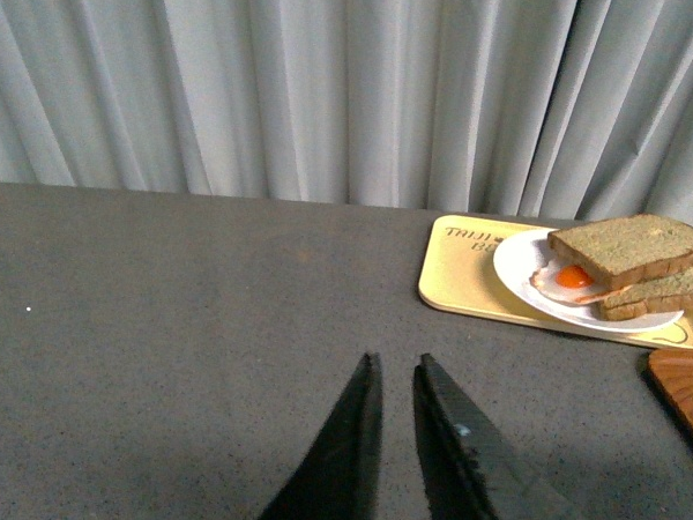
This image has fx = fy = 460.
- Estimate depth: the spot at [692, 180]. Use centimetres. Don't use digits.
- sixty-five centimetres
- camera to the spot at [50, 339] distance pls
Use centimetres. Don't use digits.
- forty-eight centimetres
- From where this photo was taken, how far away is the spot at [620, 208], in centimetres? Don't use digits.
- seventy-one centimetres
